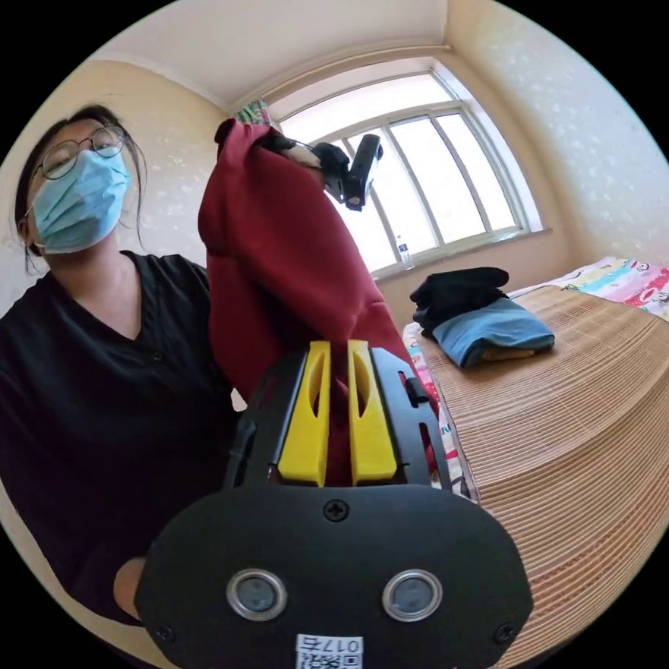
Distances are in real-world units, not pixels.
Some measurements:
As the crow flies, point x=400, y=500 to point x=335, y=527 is 1.8 cm.
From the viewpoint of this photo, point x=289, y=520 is 3.9 cm away.
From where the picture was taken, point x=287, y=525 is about 3.8 cm away.
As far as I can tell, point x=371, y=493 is 4.6 cm from the camera.
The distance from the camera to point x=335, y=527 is 3.8 cm.
